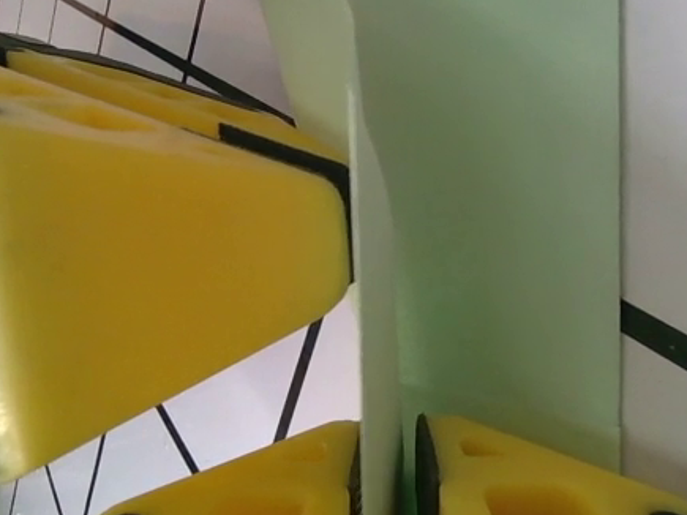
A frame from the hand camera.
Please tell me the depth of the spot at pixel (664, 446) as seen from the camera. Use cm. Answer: From the lens, the spot at pixel (664, 446) is about 7.7 cm away.
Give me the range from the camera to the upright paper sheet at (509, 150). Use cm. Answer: Along the camera's viewing axis, the upright paper sheet at (509, 150) is 9.7 cm out.
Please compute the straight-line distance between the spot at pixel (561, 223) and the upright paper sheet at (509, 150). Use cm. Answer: The distance separating the spot at pixel (561, 223) and the upright paper sheet at (509, 150) is roughly 1.5 cm.
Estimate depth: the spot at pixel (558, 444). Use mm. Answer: In this image, the depth of the spot at pixel (558, 444) is roughly 89 mm.
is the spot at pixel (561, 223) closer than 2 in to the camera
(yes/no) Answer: no
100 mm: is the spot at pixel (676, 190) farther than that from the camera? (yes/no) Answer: no
